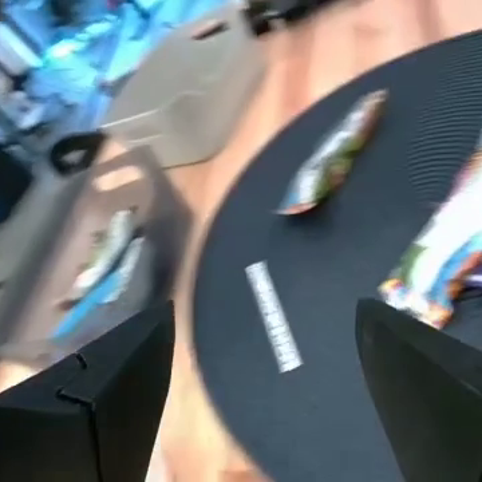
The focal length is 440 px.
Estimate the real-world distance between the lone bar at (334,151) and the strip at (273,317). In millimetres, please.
142 millimetres
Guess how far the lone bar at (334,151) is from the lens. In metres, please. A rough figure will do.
0.35 metres
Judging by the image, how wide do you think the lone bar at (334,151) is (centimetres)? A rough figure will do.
3 centimetres
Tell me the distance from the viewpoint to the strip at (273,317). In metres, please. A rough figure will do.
0.31 metres
